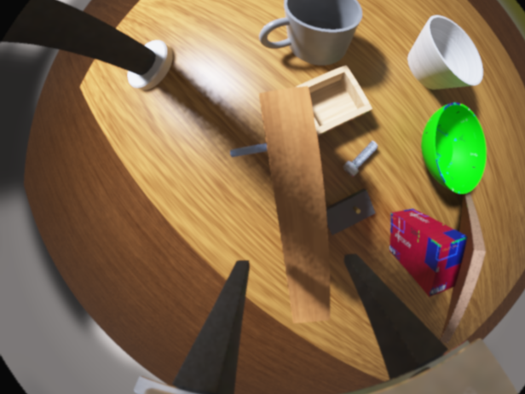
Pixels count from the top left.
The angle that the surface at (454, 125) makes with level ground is 60 deg.
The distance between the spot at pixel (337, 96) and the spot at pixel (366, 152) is 7.9 cm.
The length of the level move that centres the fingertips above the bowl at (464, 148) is 22.8 cm.
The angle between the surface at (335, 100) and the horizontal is 0 deg.
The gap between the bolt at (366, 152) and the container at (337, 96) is 3.5 cm.
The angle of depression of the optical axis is 75 deg.
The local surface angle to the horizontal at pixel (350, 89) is 87 deg.
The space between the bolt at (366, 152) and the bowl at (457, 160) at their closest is 6.3 cm.
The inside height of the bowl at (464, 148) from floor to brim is 5.6 cm.
